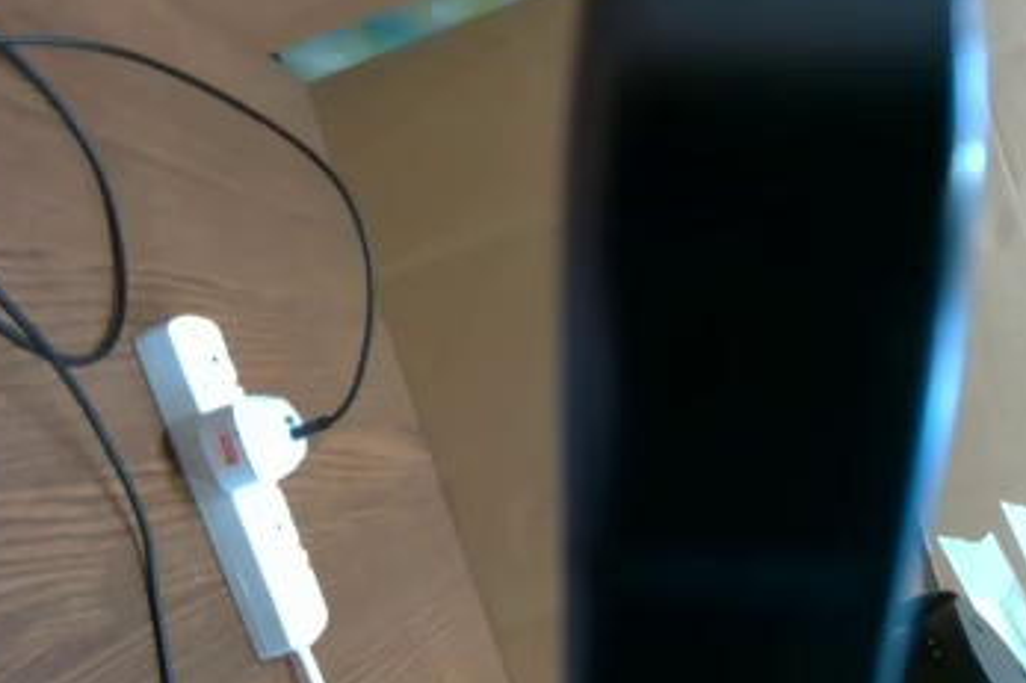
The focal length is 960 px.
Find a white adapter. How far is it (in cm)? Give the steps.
Location: (229, 424)
Edge pixels: (190, 318), (317, 637)
Span in pixels = √((317 - 190)² + (637 - 318)²) = 343 px
True span ≈ 20.4 cm
Distance = focal length · true span / span in pixels = 960 · 20.4 / 343 = 57.1 cm
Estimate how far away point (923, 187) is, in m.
0.043
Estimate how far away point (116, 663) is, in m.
0.444
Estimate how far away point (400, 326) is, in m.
0.990
